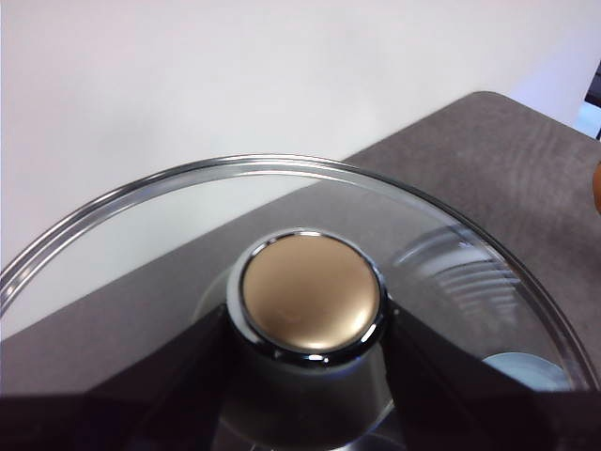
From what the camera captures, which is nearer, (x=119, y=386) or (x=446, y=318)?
(x=119, y=386)

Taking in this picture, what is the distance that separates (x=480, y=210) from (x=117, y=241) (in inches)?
24.78

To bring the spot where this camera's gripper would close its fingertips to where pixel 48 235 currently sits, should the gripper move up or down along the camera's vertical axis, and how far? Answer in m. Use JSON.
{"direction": "up", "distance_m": 0.023}

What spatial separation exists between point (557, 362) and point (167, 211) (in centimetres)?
62.5

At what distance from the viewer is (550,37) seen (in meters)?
1.047

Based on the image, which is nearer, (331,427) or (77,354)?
(331,427)

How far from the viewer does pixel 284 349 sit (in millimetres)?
95

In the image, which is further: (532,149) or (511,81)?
(511,81)

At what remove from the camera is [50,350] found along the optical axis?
0.641 metres

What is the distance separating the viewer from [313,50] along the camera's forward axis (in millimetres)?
661

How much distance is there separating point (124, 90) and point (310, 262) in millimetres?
518

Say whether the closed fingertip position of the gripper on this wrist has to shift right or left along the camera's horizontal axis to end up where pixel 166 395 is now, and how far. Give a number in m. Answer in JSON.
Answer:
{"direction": "left", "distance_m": 0.026}

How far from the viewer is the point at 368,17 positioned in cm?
68.7

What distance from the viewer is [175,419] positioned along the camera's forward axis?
0.279ft

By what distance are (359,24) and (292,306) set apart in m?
0.681

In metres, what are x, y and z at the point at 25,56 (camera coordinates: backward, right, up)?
(-0.461, -0.304, 0.183)

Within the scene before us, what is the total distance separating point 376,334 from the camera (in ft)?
0.326

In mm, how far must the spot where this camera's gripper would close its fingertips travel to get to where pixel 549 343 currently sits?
103

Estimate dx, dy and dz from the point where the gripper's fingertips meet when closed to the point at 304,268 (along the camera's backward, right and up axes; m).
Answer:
(0.024, -0.001, 0.016)

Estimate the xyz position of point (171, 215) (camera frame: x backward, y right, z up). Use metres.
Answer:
(-0.700, -0.223, 0.017)

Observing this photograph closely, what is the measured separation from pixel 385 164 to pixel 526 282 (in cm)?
73.6

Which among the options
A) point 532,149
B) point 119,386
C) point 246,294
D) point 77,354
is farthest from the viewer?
point 532,149

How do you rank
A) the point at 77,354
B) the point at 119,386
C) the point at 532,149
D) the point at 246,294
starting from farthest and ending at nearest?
the point at 532,149, the point at 77,354, the point at 246,294, the point at 119,386

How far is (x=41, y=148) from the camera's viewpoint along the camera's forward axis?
0.526 m

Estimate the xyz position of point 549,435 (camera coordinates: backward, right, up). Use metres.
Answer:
(-0.053, 0.030, -0.026)

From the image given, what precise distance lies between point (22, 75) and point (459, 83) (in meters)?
0.815

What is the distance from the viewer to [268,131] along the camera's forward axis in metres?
0.699
